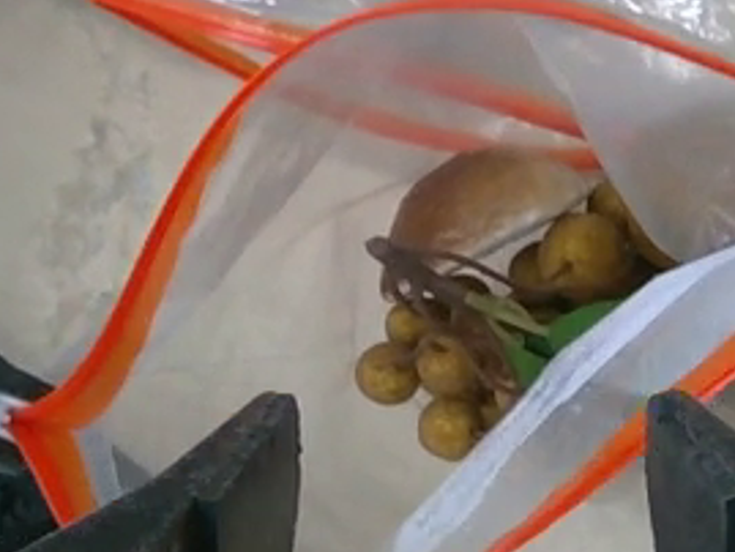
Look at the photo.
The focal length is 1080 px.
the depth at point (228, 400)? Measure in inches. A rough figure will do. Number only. 22
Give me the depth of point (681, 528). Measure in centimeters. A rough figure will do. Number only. 12
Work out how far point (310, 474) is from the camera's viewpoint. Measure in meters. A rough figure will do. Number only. 0.52
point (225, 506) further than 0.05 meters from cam yes
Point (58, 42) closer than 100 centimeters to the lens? yes
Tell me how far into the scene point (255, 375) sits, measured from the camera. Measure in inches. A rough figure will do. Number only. 21
